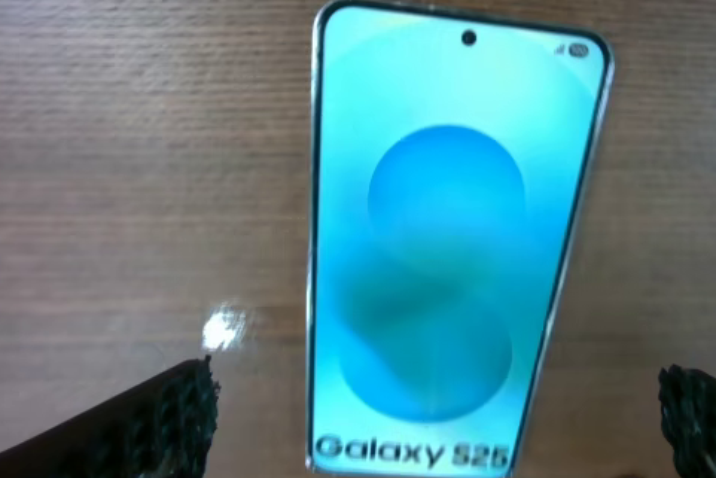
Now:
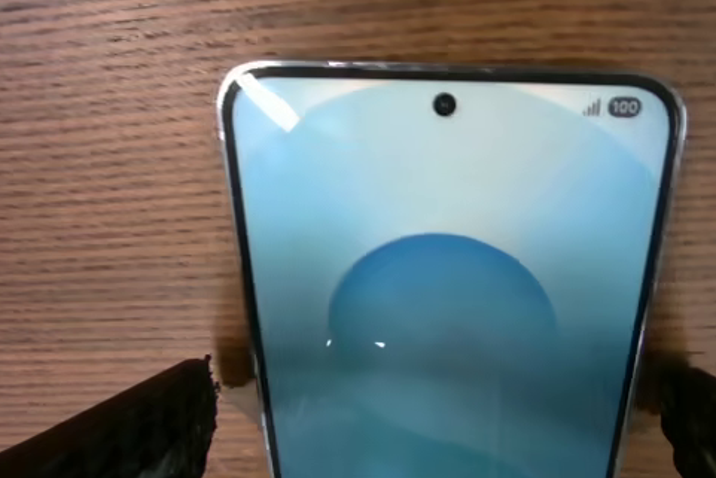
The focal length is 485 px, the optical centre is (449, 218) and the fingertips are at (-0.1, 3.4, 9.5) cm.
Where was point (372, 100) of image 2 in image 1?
[422, 30]
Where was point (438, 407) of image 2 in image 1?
[434, 259]
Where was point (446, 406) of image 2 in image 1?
[439, 260]
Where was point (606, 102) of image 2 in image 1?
[568, 45]
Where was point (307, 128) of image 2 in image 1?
[377, 46]
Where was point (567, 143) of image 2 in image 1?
[543, 73]
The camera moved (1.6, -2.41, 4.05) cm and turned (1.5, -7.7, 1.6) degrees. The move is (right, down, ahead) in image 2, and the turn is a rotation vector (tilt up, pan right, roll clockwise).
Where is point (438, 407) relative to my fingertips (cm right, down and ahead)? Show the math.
Same point in image 1: (434, 259)
Lens distortion: small
Without the rotation = (434, 259) rotated by (-1.5, 7.7, -1.6) degrees = (501, 272)
Shift in y = 272 - 407 = -135 px
Pixels from centre = 272 - 218 = 54 px
Depth = (focal length * move down - pixels from centre * move ahead) / shift = (485 * (-2.41) - 54 * 4.05) / (-135) = (-1168.85 - 218.7) / (-135) = -1387.55 / (-135) = 10.3 cm
Right of the camera = (x - centre x) * depth / focal length = (438 - 449) * 10.3 / 485 = -0.2 cm
Down from the camera = (y - centre y) * depth / focal length = (407 - 218) * 10.3 / 485 = 4.0 cm
From the fingertips = (right, down, depth) - fingertips = (-0.2, 4.0, 10.3) - (-0.1, 3.4, 9.5) = (-0.1, 0.6, 0.8) cm
Between the fingers? yes
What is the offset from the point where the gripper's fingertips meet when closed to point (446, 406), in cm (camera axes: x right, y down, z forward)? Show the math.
Same point in image 1: (439, 260)
Lens distortion: small
Without the rotation = (439, 260) rotated by (-1.5, 7.7, -1.6) degrees = (506, 273)
Shift in y = 273 - 406 = -133 px
Pixels from centre = 273 - 218 = 55 px
Depth = (focal length * move down - pixels from centre * move ahead) / shift = (485 * (-2.41) - 55 * 4.05) / (-133) = (-1168.85 - 222.75) / (-133) = -1391.6 / (-133) = 10.5 cm
Right of the camera = (x - centre x) * depth / focal length = (446 - 449) * 10.5 / 485 = -0.1 cm
Down from the camera = (y - centre y) * depth / focal length = (406 - 218) * 10.5 / 485 = 4.1 cm
From the fingertips = (right, down, depth) - fingertips = (-0.1, 4.1, 10.5) - (-0.1, 3.4, 9.5) = (0.0, 0.7, 1.0) cm
Between the fingers? maybe
